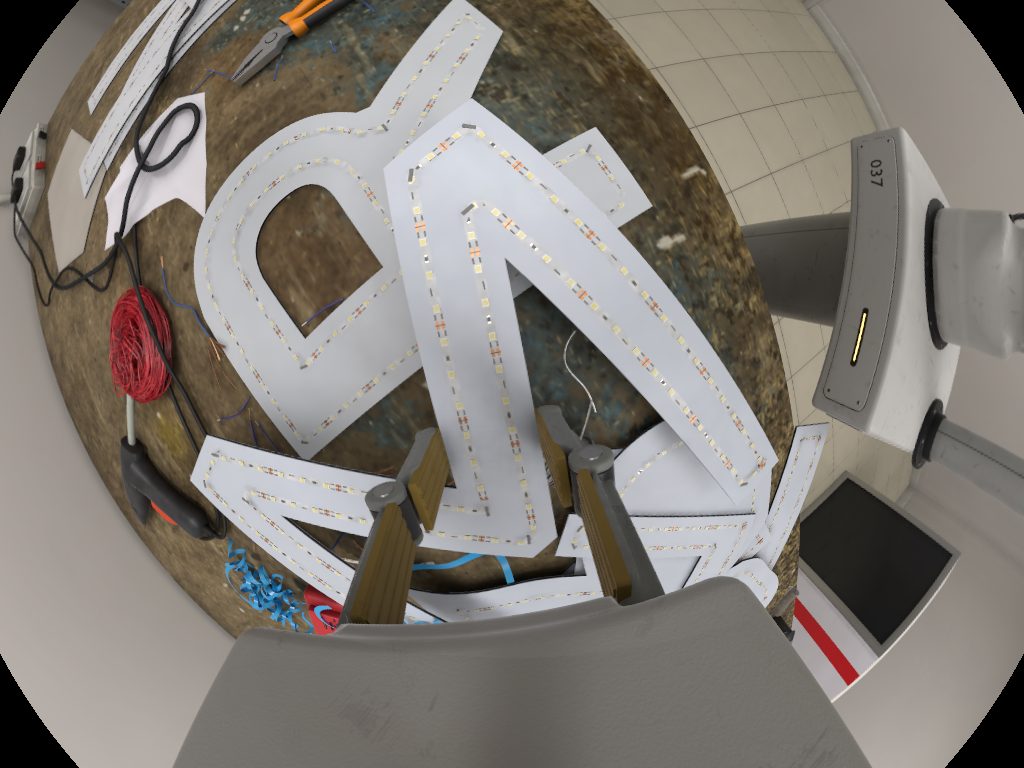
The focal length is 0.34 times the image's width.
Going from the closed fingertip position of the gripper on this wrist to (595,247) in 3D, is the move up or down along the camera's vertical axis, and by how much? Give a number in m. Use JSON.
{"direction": "up", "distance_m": 0.102}

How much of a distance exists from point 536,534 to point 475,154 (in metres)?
0.22

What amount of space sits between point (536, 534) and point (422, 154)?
224 millimetres

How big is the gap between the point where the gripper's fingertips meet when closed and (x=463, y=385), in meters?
0.04

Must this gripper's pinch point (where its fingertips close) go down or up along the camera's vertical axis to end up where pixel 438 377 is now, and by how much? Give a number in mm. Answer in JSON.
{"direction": "up", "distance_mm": 37}

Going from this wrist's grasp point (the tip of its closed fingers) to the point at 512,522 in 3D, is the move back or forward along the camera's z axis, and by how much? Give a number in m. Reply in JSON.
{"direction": "forward", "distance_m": 0.031}

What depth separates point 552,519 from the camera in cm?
20.1

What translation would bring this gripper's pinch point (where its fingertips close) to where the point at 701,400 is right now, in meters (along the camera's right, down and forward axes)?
(0.123, -0.024, 0.019)

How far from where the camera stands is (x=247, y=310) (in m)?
0.22

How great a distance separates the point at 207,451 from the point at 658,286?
1.009 ft

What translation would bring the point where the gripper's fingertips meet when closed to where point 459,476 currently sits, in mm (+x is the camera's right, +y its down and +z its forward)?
(-19, 18, 20)

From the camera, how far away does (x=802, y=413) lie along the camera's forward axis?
1.19 meters

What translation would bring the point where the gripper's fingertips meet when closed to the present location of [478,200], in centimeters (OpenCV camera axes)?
(-0.6, -12.3, -1.7)

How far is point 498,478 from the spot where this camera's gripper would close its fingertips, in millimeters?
29

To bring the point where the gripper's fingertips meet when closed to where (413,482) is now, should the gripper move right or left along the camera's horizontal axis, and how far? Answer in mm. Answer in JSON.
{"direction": "left", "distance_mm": 28}

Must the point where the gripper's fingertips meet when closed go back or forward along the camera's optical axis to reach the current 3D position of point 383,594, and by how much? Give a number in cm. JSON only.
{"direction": "back", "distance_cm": 8.7}

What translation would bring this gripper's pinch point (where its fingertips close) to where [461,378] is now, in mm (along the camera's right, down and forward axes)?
(-15, -37, 6)

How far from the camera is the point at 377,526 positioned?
0.339 feet

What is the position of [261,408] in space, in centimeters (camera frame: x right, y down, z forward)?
(-21.6, 2.1, 24.7)

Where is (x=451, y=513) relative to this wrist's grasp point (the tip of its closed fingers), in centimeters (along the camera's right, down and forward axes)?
(-2.6, 4.3, 2.7)
